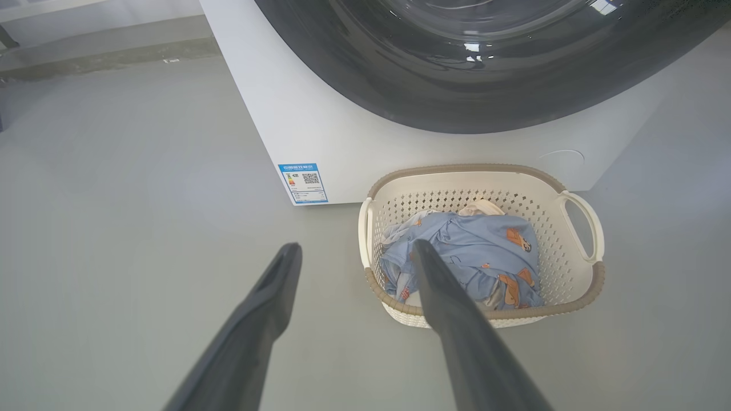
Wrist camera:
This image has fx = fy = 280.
Calculate the distance from the surface at column 677, row 244 to the basket near column 571, row 273. (in cm)
Answer: ~29.1cm
Work out how far the surface at column 56, row 66 is from the surface at column 173, row 301. (in cm)
Answer: 110.3cm
Which would the camera see as farther away: the basket near column 571, row 273 or the blue label sticker near column 303, row 182?
Answer: The blue label sticker is the farther one.
which of the surface at column 677, row 244 and the surface at column 63, row 197 does the camera see from farther away
Answer: That's the surface at column 63, row 197.
Order the surface at column 155, row 80 and the surface at column 158, row 224 by distance to the camera: which is closest?
Answer: The surface at column 158, row 224.
In three-dimensional space, how far apart are the blue label sticker near column 303, row 182 and the surface at column 63, row 197? (in cm)
Answer: Estimated: 63.4cm.
Tell me the distance from the viewpoint to the surface at column 173, row 301. (in cm)
Answer: Depth: 47.1cm.
